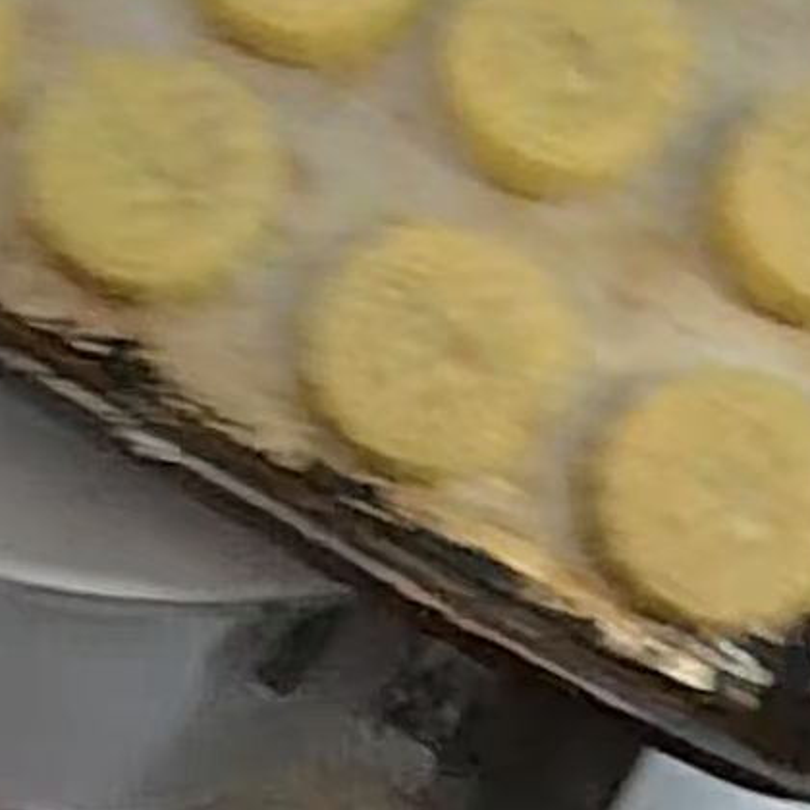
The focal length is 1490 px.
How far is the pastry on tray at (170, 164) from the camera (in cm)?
41.3
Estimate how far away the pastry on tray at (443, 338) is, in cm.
39.7
